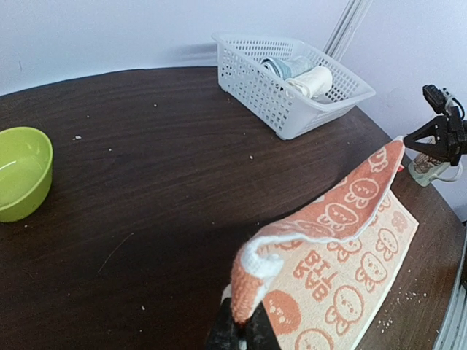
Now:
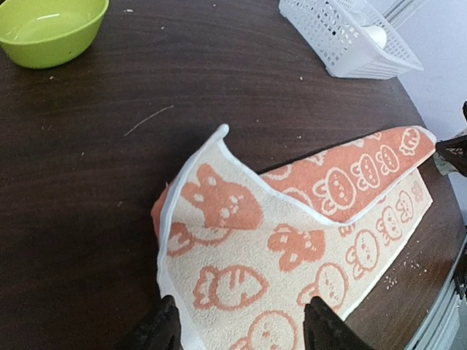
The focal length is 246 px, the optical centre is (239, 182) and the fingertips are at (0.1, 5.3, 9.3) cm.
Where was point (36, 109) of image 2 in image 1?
[21, 258]
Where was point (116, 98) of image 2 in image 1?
[83, 237]
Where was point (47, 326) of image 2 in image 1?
out of view
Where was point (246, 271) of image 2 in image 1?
out of view
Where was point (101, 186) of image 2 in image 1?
[89, 319]
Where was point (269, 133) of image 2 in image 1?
[227, 231]
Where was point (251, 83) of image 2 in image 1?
[201, 184]
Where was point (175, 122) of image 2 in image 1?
[137, 248]
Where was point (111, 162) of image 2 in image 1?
[93, 298]
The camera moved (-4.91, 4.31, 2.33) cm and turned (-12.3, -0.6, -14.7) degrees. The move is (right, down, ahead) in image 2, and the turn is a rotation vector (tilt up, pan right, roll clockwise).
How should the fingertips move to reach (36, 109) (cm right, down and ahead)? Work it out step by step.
Match in image 1: (21, 258)
Lens distortion: too large to triangulate
Estimated depth ≈ 15.2 cm
Right of the camera ≈ -17.1 cm
Down from the camera ≈ -6.2 cm
From the fingertips = (right, down, depth) − fingertips = (-17.1, -6.2, 15.2) − (0.1, 5.3, 9.3) = (-17.2, -11.5, 5.9) cm
Between the fingers? no
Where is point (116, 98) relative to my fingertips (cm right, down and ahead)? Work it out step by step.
Match in image 1: (83, 237)
Lens distortion: too large to triangulate
Estimated depth ≈ 19.0 cm
Right of the camera ≈ -10.9 cm
Down from the camera ≈ -7.4 cm
From the fingertips = (right, down, depth) − fingertips = (-10.9, -7.4, 19.0) − (0.1, 5.3, 9.3) = (-11.0, -12.7, 9.7) cm
Between the fingers? no
